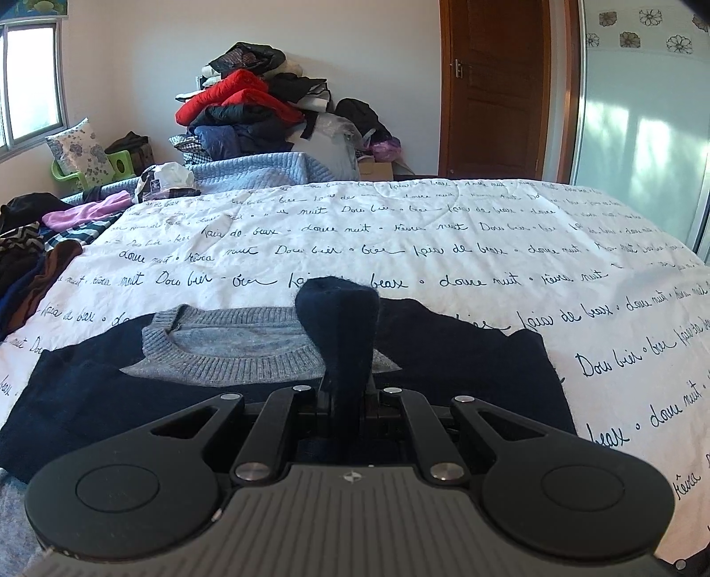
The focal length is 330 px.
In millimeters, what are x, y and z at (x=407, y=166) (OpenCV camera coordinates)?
(414, -951, 2261)

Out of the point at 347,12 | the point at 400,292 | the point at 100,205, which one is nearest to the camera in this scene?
the point at 400,292

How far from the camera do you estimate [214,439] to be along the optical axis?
0.227 feet

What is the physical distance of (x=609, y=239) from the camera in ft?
1.313

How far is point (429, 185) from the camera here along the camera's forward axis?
59.0 centimetres

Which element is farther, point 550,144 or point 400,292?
point 550,144

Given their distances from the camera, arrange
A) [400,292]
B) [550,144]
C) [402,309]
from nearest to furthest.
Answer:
[402,309]
[400,292]
[550,144]

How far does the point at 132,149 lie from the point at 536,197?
265.5 centimetres

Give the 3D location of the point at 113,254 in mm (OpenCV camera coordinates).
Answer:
(-356, -64, 402)

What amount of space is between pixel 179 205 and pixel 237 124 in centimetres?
111.8

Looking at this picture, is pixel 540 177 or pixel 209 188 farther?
pixel 540 177

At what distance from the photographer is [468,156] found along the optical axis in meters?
2.249

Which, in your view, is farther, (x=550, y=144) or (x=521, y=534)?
(x=550, y=144)

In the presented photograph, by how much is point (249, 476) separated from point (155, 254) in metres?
0.446

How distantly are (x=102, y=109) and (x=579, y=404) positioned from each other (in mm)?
3151

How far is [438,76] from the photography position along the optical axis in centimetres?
193.7

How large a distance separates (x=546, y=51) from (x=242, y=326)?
2.874 meters

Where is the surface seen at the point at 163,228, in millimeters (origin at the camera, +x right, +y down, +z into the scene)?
(-324, -119, 498)

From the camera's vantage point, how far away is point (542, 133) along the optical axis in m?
2.092

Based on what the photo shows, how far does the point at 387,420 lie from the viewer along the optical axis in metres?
0.096

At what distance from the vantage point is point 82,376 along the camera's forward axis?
207mm

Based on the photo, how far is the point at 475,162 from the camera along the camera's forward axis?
2.273 meters

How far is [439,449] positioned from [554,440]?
0.029 m
